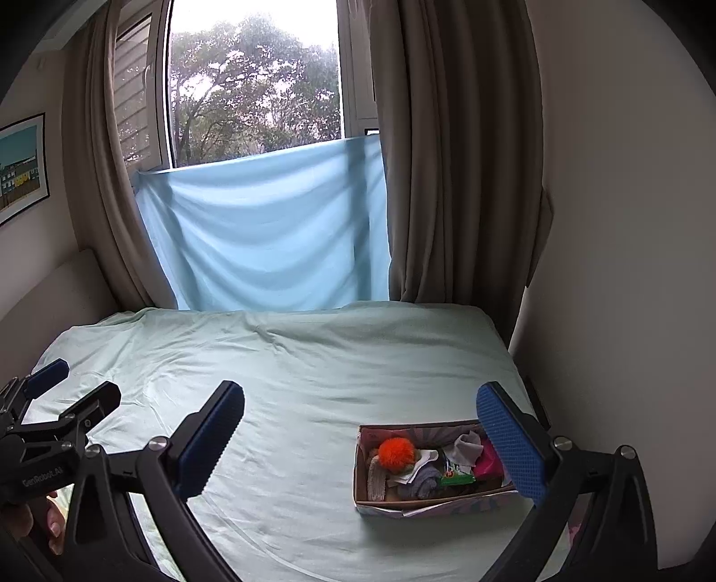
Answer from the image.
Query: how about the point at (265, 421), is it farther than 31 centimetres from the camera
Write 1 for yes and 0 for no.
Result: 1
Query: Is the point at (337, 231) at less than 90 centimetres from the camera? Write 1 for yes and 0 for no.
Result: 0
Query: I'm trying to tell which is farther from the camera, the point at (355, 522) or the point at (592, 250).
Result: point at (592, 250)
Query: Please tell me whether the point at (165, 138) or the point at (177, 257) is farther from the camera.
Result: point at (177, 257)
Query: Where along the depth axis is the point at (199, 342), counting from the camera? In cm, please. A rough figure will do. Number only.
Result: 93
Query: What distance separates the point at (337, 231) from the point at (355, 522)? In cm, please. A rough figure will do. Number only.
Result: 102
